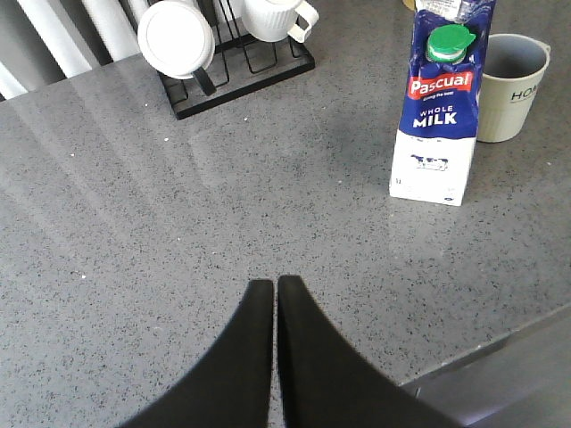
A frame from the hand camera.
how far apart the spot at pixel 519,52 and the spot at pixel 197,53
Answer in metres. Estimated: 0.375 m.
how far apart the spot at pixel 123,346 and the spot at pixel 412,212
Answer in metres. Estimated: 0.337 m.
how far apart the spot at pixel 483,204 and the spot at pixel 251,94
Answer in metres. Estimated: 0.362 m.
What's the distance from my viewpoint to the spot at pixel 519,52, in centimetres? It's 50.1 cm away.
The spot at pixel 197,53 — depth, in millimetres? 536 mm, roughly.
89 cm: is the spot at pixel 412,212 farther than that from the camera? No.
